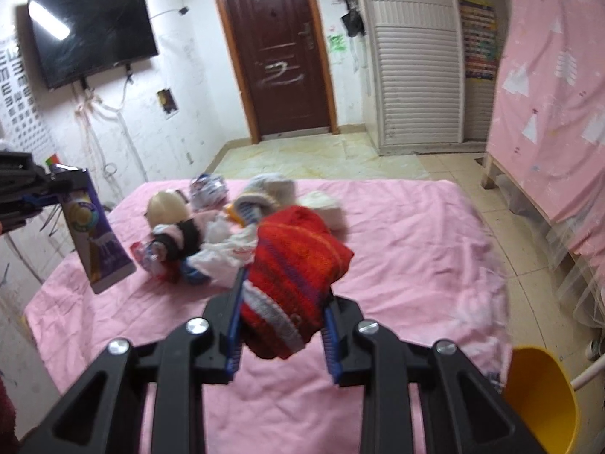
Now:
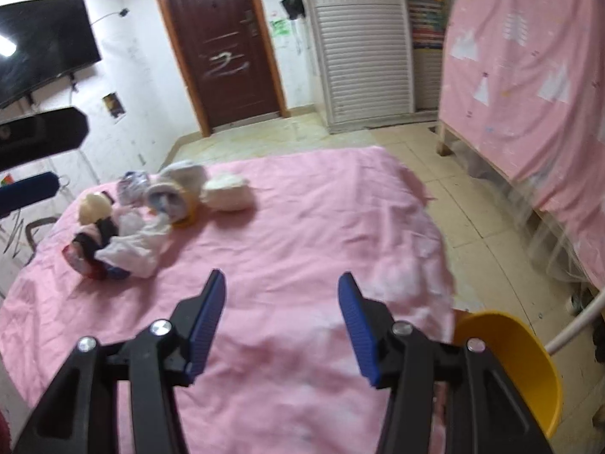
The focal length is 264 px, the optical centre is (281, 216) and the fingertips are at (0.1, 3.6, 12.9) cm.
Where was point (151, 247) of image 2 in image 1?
[240, 257]
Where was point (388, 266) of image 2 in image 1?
[469, 298]
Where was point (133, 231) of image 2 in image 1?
[220, 239]
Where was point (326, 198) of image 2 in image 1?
[415, 229]
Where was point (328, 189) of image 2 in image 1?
[417, 221]
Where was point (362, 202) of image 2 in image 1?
[448, 237]
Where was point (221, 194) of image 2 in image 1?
[318, 213]
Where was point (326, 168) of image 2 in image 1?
[412, 200]
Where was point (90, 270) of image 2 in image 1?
[164, 272]
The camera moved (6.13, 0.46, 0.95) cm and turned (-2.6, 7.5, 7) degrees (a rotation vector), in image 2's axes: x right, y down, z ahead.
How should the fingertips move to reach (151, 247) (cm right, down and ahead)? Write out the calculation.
Match in image 1: (240, 257)
Lens distortion: too large to triangulate
Depth ≈ 23.8 cm
Right of the camera ≈ -12.8 cm
Down from the camera ≈ 3.1 cm
Offset = (right, down, depth) − fingertips = (-12.8, 3.1, 23.8) − (0.1, 3.6, 12.9) = (-12.9, -0.5, 10.9) cm
Between the fingers? no
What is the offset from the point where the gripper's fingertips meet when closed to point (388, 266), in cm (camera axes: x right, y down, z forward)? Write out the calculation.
Match in image 1: (469, 298)
Lens distortion: too large to triangulate
Depth ≈ 18.7 cm
Right of the camera ≈ 8.2 cm
Down from the camera ≈ 3.9 cm
Offset = (right, down, depth) − fingertips = (8.2, 3.9, 18.7) − (0.1, 3.6, 12.9) = (8.1, 0.3, 5.8) cm
Between the fingers? no
